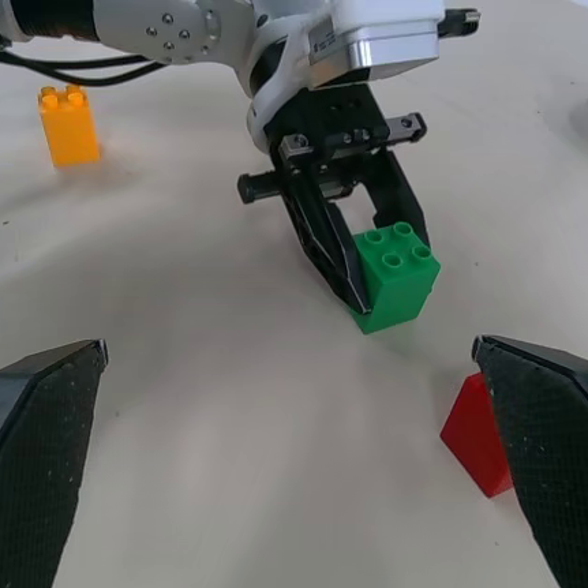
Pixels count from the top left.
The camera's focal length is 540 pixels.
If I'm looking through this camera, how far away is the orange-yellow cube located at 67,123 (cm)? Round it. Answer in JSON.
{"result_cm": 34}
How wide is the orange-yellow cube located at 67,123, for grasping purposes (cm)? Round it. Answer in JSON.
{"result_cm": 3}
